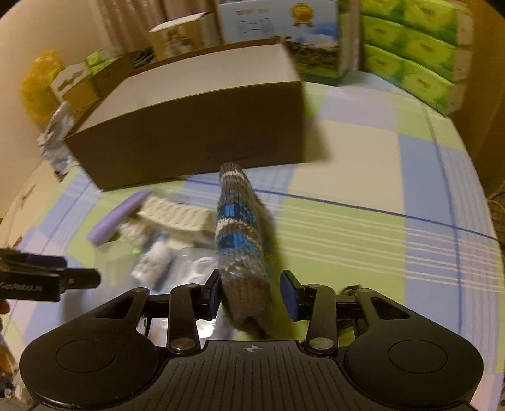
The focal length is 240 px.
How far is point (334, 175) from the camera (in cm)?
28.8
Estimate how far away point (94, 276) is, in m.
0.18
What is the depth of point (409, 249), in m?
0.21
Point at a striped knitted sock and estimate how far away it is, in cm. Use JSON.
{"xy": [244, 229], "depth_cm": 14.5}
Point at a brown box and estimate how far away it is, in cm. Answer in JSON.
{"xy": [200, 110], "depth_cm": 24.0}
